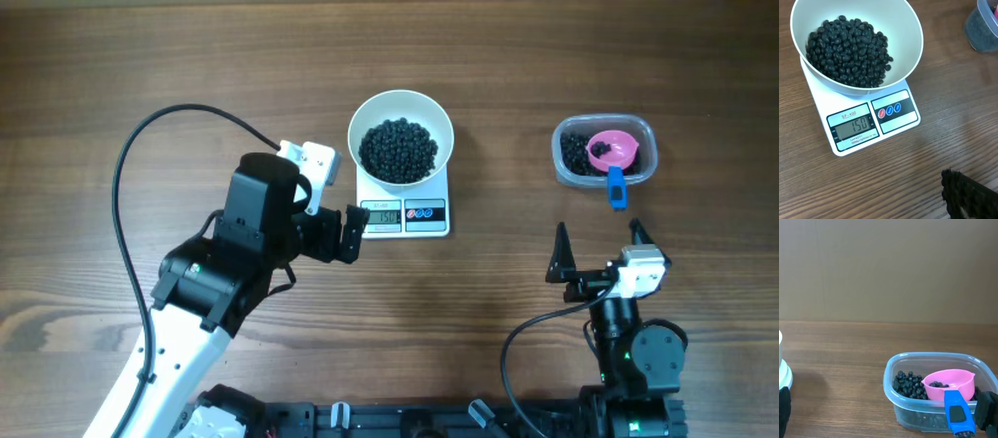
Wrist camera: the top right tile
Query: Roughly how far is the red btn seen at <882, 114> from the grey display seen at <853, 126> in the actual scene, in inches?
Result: Approximately 2.0 in.
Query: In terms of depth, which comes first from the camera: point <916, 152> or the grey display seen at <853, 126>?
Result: It looks like the grey display seen at <853, 126> is nearer.
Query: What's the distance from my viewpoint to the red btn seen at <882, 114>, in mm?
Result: Roughly 309 mm.
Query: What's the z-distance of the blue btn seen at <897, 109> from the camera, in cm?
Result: Maybe 32.0 cm.
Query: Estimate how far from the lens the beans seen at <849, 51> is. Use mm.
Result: Approximately 271 mm.
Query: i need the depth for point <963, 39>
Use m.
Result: Roughly 0.443 m from the viewpoint.
